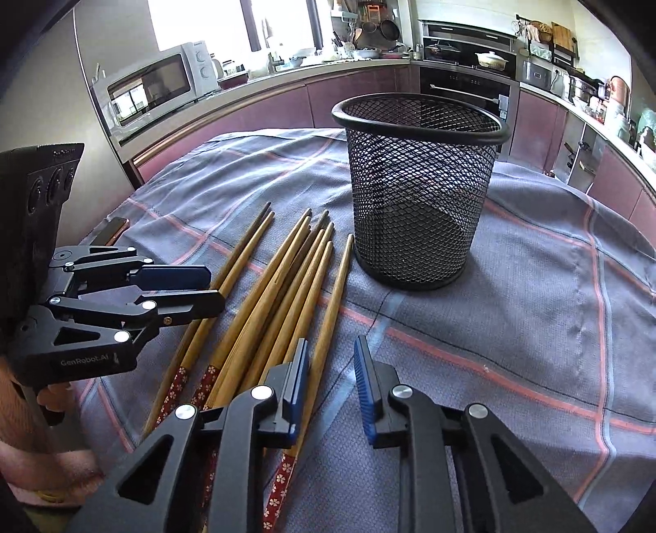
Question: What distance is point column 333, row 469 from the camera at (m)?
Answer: 0.093 m

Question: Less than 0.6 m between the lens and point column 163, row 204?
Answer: yes

